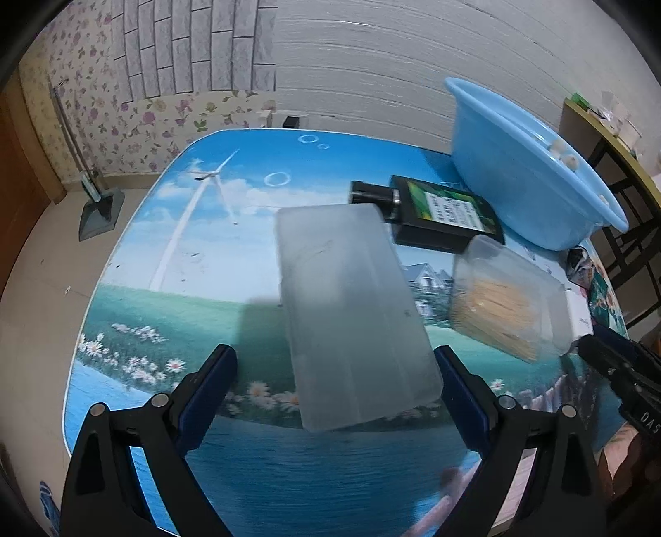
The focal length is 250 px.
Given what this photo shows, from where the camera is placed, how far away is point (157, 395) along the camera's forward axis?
0.07 m

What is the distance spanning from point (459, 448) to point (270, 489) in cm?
9.8

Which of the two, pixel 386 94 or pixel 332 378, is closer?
pixel 332 378

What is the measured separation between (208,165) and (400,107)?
64.1 centimetres

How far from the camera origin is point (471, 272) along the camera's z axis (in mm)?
129

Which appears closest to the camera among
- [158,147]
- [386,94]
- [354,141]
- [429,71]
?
[354,141]

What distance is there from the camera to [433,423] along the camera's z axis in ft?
0.35

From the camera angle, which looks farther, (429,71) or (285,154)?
(429,71)

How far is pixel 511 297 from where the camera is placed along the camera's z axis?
0.13m

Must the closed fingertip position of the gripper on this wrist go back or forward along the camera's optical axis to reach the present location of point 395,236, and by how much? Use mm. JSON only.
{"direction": "forward", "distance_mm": 33}

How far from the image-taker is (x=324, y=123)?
68.5 centimetres

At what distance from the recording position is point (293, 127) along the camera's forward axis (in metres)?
0.65

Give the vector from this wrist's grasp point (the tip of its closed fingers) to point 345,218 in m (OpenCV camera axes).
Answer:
(0.007, -0.066, 0.003)

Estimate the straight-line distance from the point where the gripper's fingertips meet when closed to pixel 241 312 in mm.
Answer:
52

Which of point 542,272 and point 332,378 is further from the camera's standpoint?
point 542,272

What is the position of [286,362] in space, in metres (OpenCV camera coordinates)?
(-0.023, 0.043, 0.120)

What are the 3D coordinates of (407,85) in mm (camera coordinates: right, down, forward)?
(212, -534, 540)

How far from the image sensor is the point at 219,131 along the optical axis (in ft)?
0.80

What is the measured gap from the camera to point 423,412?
111 millimetres

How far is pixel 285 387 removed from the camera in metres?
0.11

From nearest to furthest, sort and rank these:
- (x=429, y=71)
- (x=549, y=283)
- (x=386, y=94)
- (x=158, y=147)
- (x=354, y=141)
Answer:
(x=549, y=283), (x=354, y=141), (x=429, y=71), (x=386, y=94), (x=158, y=147)

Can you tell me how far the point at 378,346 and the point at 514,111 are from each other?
38.0 cm

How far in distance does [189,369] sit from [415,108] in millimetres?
794

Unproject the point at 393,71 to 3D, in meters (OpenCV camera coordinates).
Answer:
(0.168, -0.559, 0.509)

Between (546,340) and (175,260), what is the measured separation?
0.25 m

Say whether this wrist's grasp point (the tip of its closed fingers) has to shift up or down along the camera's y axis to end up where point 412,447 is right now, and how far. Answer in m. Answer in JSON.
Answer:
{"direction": "down", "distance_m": 0.050}

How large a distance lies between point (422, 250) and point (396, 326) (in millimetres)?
85
